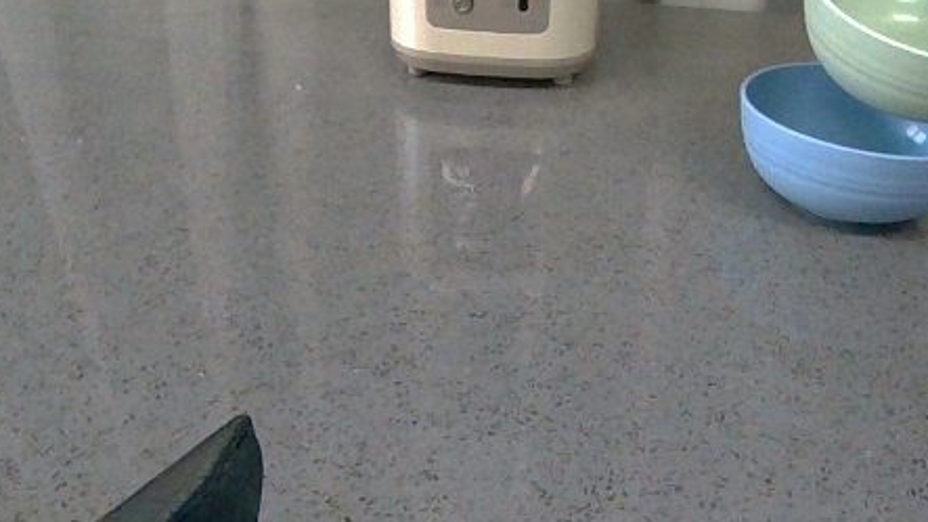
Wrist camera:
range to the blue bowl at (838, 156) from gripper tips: 34.1 centimetres
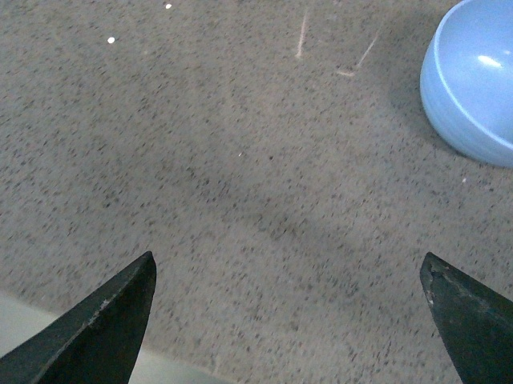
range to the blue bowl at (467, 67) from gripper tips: 27.2 centimetres
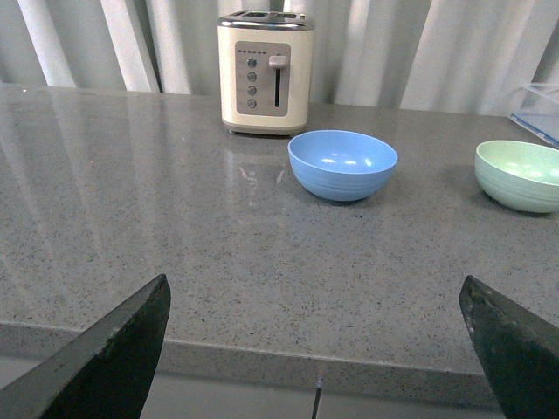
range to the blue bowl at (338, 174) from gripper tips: 28.6 centimetres
